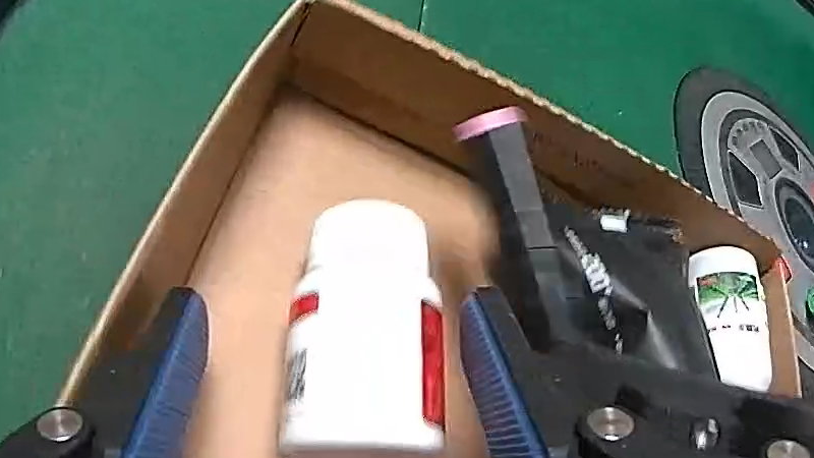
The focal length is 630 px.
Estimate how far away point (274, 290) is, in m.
0.15
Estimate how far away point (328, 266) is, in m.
0.13
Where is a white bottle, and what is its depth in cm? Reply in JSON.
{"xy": [363, 398], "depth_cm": 11.2}
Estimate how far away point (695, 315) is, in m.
0.14
